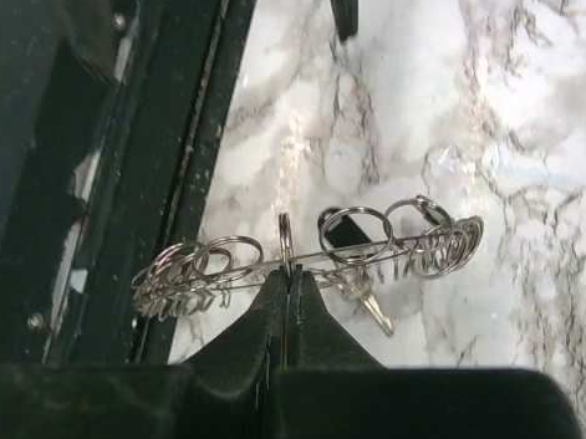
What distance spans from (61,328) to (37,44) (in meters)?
0.23

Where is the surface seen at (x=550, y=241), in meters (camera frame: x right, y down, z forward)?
(0.164, 0.014, 0.303)

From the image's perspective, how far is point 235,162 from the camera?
0.35 meters

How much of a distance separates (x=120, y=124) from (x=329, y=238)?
0.18m

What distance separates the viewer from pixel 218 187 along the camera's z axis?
0.35m

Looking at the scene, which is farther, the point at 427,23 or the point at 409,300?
the point at 427,23

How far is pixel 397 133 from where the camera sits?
336 millimetres

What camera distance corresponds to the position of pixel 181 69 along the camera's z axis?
37.9 cm

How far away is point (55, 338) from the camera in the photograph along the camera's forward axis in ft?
1.17

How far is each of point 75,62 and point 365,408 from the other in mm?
428

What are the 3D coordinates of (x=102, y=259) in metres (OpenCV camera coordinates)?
(-0.139, 0.029, 0.362)

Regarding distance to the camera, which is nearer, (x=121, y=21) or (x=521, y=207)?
(x=521, y=207)

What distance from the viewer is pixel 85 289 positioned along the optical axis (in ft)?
1.18

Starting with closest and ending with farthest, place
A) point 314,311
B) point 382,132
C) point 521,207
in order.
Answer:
point 314,311 < point 521,207 < point 382,132

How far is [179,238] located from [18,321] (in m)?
0.13

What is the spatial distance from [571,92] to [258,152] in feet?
0.72

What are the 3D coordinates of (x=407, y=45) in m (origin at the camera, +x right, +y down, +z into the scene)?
(0.082, -0.125, 0.347)

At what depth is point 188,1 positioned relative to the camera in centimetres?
38.8

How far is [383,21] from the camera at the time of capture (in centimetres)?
35.4

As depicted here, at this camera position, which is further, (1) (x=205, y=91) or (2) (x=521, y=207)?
(1) (x=205, y=91)

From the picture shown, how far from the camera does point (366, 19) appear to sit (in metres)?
0.36

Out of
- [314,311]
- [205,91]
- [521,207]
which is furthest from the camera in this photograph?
[205,91]

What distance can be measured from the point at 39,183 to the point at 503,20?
36.4 centimetres
